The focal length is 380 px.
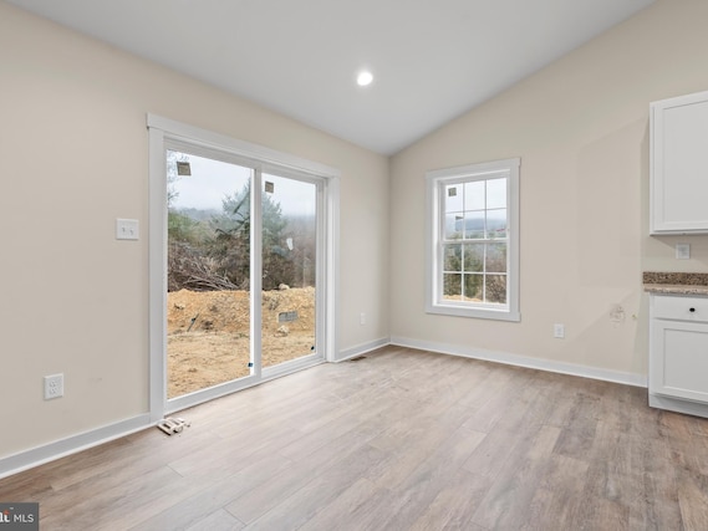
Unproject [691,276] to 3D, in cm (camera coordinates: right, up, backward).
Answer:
(267, -9, -305)

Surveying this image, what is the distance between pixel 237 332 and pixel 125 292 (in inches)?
39.5

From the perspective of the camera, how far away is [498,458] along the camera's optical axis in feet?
6.95

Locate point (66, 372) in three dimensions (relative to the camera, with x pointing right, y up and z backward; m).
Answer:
(-1.63, -0.61, -2.15)

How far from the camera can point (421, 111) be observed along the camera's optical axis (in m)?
3.95

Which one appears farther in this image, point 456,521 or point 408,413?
point 408,413

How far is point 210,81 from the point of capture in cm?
281

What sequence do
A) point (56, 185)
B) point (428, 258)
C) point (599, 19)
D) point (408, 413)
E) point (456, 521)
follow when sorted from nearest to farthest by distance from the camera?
1. point (456, 521)
2. point (56, 185)
3. point (408, 413)
4. point (599, 19)
5. point (428, 258)

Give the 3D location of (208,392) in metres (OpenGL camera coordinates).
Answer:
(-1.12, -0.98, -2.93)

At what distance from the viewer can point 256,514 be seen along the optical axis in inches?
64.8

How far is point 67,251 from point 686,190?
13.6 feet

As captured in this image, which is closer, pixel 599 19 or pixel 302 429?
pixel 302 429

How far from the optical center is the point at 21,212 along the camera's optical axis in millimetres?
1986

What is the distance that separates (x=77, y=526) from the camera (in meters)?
1.55

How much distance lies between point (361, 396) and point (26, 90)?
9.38ft

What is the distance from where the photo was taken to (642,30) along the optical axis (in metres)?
3.27

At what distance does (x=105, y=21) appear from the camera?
215 centimetres

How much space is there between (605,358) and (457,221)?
1964mm

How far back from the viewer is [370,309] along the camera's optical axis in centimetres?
456

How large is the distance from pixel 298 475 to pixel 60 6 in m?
2.75

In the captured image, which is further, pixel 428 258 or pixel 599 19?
pixel 428 258

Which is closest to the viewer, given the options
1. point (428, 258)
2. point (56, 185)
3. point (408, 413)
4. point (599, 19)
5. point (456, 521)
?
point (456, 521)

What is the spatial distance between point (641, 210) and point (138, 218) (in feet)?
12.8
